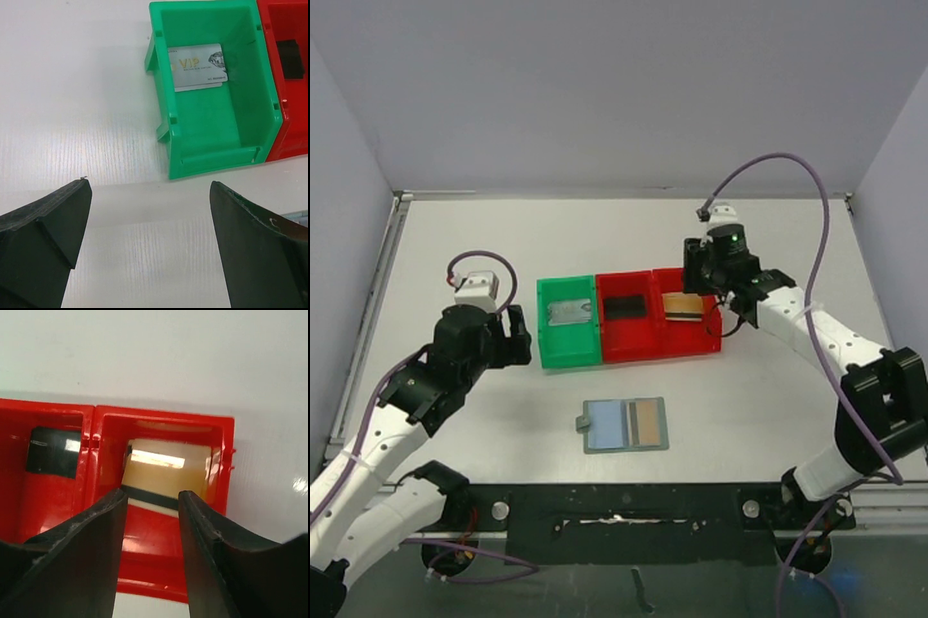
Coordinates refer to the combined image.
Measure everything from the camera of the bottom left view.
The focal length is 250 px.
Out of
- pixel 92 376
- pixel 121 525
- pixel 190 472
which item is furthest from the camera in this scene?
pixel 92 376

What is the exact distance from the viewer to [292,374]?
276 mm

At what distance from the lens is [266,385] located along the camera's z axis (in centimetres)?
27.9

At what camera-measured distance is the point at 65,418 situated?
238mm

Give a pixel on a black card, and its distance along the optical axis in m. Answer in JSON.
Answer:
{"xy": [52, 450], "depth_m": 0.297}

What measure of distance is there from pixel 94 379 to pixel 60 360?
0.051 meters

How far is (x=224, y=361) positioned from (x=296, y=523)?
0.195 metres

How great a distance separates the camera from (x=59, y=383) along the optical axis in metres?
0.309

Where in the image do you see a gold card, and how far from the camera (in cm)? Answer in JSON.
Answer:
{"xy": [164, 470], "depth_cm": 27.7}

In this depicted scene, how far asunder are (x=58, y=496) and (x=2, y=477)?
6.2 centimetres

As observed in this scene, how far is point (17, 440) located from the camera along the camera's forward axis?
0.283 meters

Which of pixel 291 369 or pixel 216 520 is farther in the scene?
pixel 291 369

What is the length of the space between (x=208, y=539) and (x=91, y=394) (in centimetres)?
26.9

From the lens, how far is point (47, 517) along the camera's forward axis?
29.7 centimetres

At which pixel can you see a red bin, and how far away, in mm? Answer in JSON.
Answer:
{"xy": [164, 420], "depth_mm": 215}

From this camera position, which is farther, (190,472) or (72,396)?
(72,396)

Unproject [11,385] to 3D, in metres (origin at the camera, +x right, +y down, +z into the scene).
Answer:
(-0.180, -0.100, 0.317)

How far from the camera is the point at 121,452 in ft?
0.908

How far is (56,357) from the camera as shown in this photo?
0.312m

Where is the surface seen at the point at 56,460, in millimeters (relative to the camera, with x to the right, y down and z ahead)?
(-115, -4, 296)
